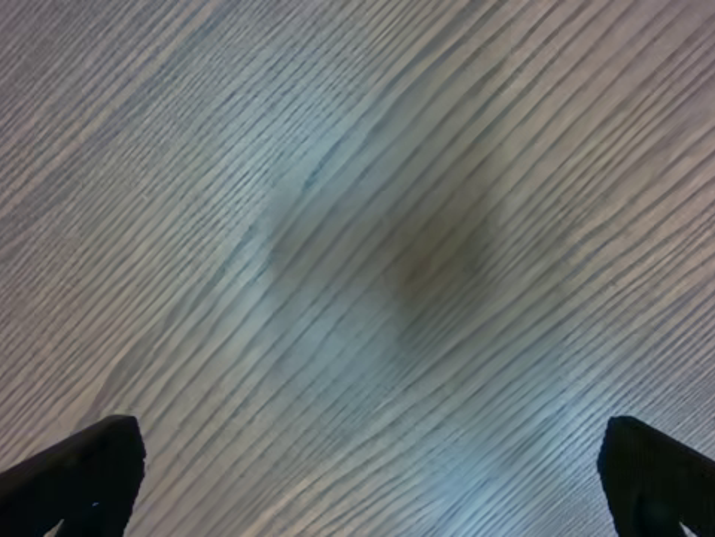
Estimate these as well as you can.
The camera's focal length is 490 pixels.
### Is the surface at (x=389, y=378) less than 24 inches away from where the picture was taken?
yes

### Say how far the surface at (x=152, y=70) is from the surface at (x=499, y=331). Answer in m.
0.228 meters

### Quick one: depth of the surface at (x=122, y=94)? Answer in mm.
249 millimeters

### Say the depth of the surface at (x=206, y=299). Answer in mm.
264 millimeters

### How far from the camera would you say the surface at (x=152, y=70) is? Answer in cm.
24.7 centimeters

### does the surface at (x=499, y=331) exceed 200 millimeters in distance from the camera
yes

